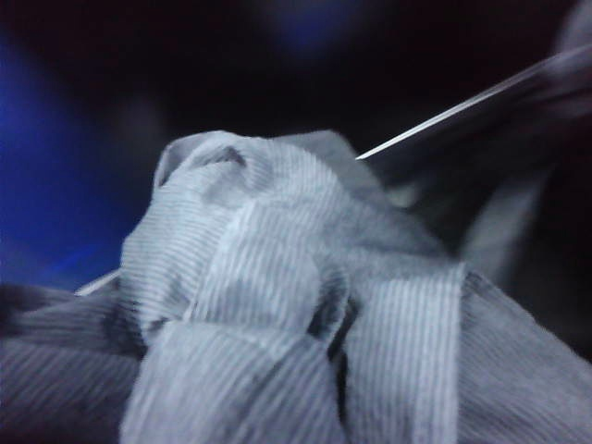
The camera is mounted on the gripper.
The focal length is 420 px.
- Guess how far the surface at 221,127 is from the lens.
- 0.260 m
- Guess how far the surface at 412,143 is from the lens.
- 0.342 m
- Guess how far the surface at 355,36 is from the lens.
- 0.248 m
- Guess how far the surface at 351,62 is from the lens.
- 0.261 m
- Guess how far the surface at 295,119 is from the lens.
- 0.279 m
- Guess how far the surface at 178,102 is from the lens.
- 0.236 m
